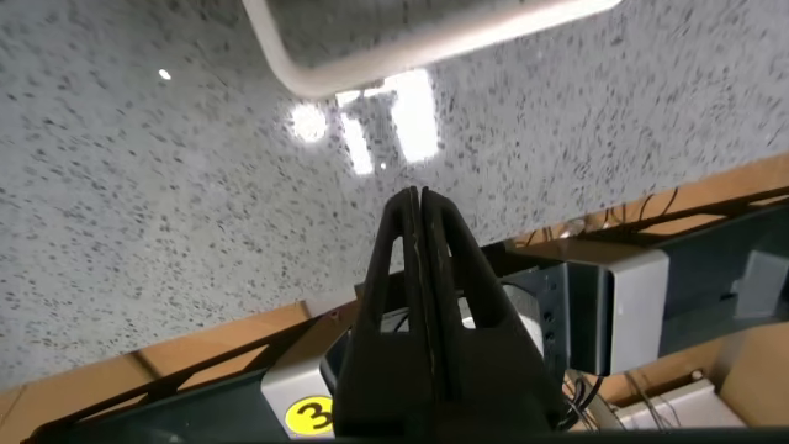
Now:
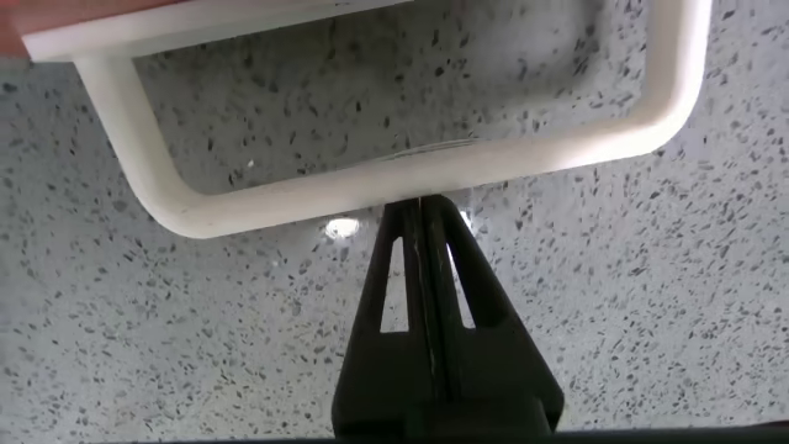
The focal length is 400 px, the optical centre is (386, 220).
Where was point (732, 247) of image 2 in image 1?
[695, 10]
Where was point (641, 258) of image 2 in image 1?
[621, 27]
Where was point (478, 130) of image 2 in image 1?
out of view
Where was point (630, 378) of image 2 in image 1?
[610, 144]
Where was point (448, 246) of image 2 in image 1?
on the gripper
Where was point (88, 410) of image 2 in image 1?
[170, 217]
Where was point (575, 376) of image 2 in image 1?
[567, 146]
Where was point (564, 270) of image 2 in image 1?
[559, 44]
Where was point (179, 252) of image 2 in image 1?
[234, 50]
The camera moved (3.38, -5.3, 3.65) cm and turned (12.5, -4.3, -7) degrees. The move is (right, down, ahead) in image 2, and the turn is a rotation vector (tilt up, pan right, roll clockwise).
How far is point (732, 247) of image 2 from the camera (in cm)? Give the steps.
In image 1: (695, 10)
Lens distortion: small
Corrected for the turn = (695, 10) rotated by (-12.5, 4.3, 7) degrees = (737, 141)
Disparity in y = 141 − 247 = -106 px
Pixels from centre = 141 − 220 = -79 px
Depth = (focal length × move down − pixels from centre × move ahead) ÷ disparity = (400 × (-5.3) − (-79) × 3.65) ÷ (-106) = (-2120 − (-288.35)) ÷ (-106) = -1831.65 ÷ (-106) = 17.3 cm
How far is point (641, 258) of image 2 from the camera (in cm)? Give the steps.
In image 1: (621, 27)
Lens distortion: small
Corrected for the turn = (621, 27) rotated by (-12.5, 4.3, 7) degrees = (661, 149)
Disparity in y = 149 − 258 = -109 px
Pixels from centre = 149 − 220 = -71 px
Depth = (focal length × move down − pixels from centre × move ahead) ÷ disparity = (400 × (-5.3) − (-71) × 3.65) ÷ (-109) = (-2120 − (-259.15)) ÷ (-109) = -1860.85 ÷ (-109) = 17.1 cm
